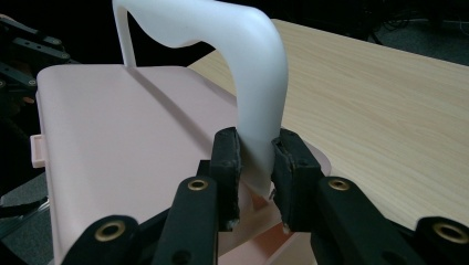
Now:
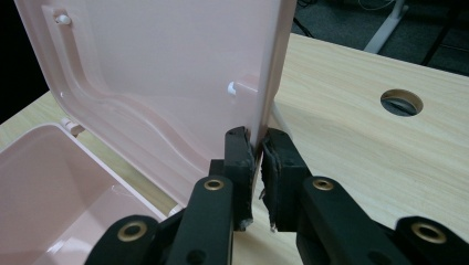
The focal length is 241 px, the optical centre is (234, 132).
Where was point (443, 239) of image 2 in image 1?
on the gripper
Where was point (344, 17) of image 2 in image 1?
[439, 42]
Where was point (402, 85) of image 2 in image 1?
out of view
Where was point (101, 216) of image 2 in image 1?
hidden
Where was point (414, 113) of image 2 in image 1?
out of view
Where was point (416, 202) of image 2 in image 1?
out of view
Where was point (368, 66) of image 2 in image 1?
out of view
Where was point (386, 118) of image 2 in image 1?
out of view
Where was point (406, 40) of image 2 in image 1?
out of view
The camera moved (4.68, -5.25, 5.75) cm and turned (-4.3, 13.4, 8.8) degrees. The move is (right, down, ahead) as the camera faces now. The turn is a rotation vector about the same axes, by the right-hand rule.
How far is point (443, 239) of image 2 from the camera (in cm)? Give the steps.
In image 1: it moves with the camera, so can't triangulate
Depth ≈ 5.3 cm
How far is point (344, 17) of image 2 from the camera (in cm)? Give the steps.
In image 1: (439, 42)
Lens distortion: small
Corrected for the turn = (439, 42) rotated by (4.3, -13.4, -8.8) degrees = (347, 12)
Parallax in y = 12 − 17 = -5 px, too small to triangulate
Depth ≈ 151.9 cm
